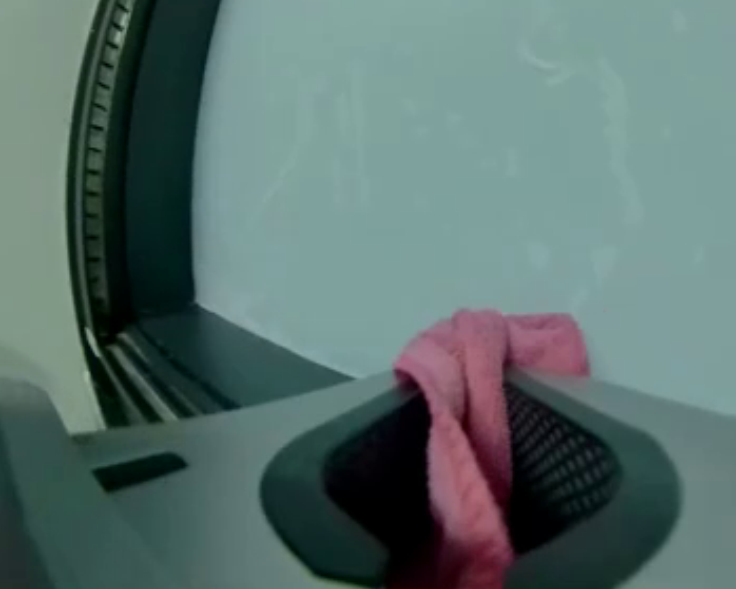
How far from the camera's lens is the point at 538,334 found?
10.8 cm

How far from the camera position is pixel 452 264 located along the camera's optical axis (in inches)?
5.22

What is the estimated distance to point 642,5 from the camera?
2.17 inches

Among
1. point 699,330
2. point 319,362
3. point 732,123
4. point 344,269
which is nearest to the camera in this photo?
point 732,123

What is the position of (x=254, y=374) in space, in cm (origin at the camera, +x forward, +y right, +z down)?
(19.0, -6.4, 4.6)

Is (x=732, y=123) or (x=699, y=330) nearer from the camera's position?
(x=732, y=123)

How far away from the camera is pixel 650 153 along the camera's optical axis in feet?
0.240

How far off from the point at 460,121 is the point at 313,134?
0.087m

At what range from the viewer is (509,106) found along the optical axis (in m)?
0.100

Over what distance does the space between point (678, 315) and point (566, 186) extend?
0.217 ft

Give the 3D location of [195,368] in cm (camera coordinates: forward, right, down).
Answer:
(19.5, -10.2, 4.6)

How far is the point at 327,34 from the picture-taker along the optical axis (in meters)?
0.145

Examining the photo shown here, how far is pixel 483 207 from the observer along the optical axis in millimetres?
117

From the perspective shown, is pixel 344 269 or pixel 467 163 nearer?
pixel 467 163

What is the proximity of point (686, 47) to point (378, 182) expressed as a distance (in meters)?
0.144

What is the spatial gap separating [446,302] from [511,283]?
0.031 metres

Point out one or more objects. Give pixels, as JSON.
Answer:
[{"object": "cloth", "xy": [462, 484]}]

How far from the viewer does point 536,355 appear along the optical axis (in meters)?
0.107
